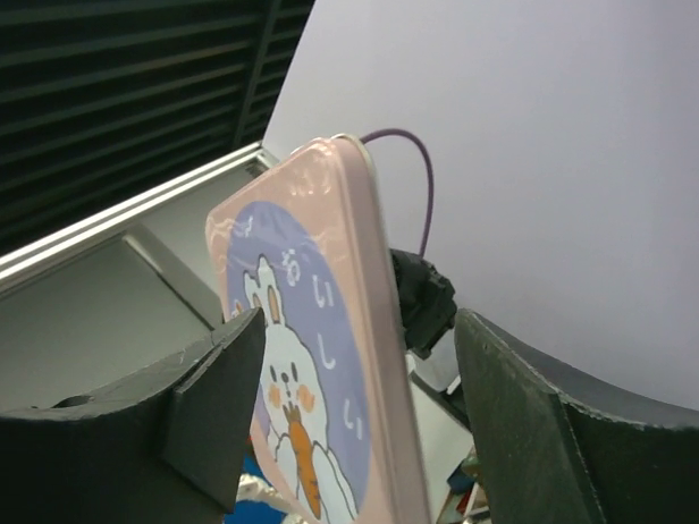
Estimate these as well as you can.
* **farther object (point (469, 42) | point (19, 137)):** point (19, 137)
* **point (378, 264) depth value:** 6.9 inches
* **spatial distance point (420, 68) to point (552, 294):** 16.4 inches
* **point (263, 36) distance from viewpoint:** 91.4 inches
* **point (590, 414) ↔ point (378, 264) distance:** 4.7 inches
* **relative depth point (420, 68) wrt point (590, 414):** 23.6 inches
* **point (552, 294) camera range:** 28.6 inches
